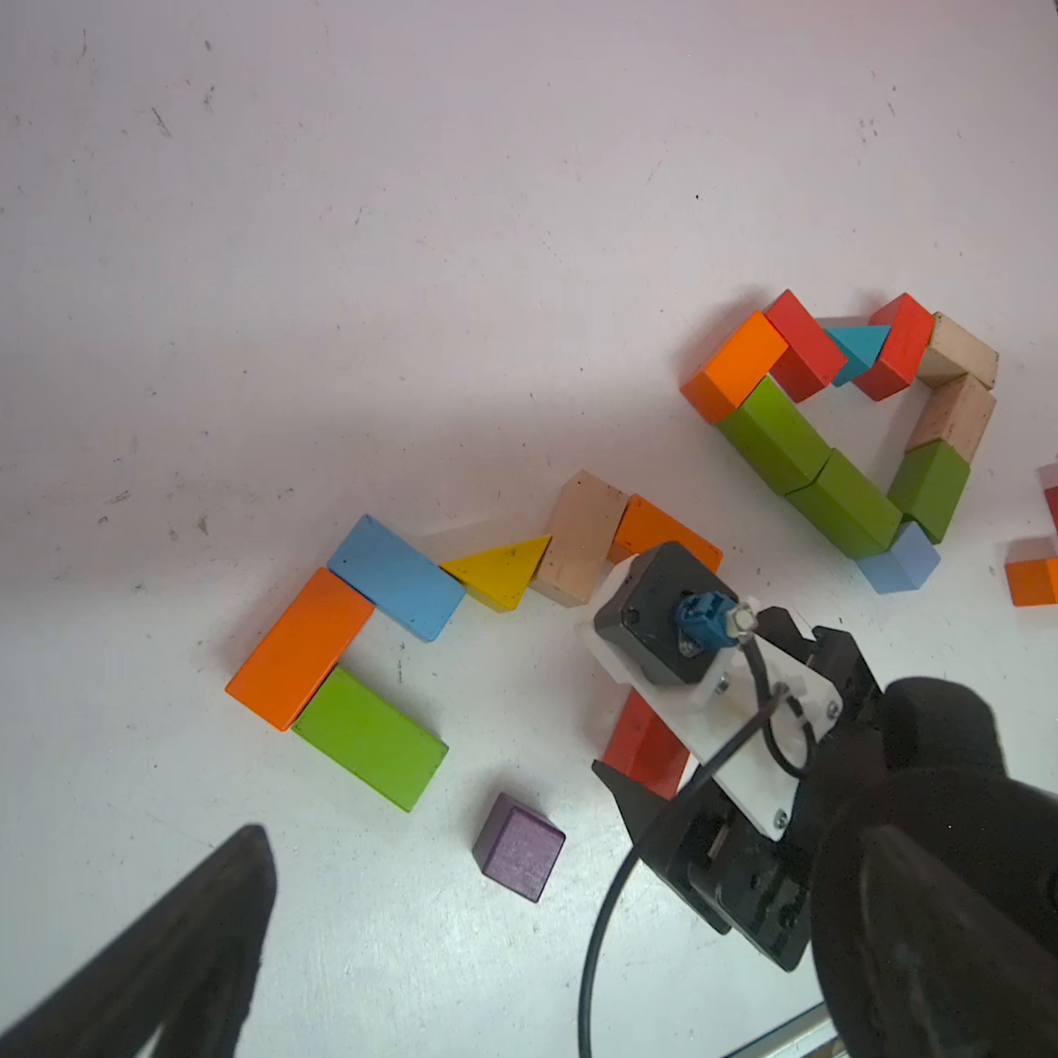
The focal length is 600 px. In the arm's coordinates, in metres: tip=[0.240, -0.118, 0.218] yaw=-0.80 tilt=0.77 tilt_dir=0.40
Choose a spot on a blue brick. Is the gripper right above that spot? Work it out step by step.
Blue brick: pixel (395, 575)
Spot straight below the gripper: (424, 746)
Error right in the picture ≈ -0.017 m
Error up in the picture ≈ 0.070 m
Picture right, in the arm's axes = (cos(yaw), sin(yaw)) = (cos(-0.80), sin(-0.80)) = (0.697, -0.717)
Picture up, in the arm's axes = (-sin(yaw), cos(yaw)) = (0.717, 0.697)
Move = error right × picture right + error up × picture up = -0.017 × (0.697, -0.717) + 0.070 × (0.717, 0.697) = (0.038, 0.061) m
Target = tip + move = (0.240, -0.118) + (0.038, 0.061) = (0.278, -0.057) m
Distance to move = √(0.038² + 0.061²) = 0.072 m
Lined up (within 0.02 m)? 0.072 ≥ 0.02, so no
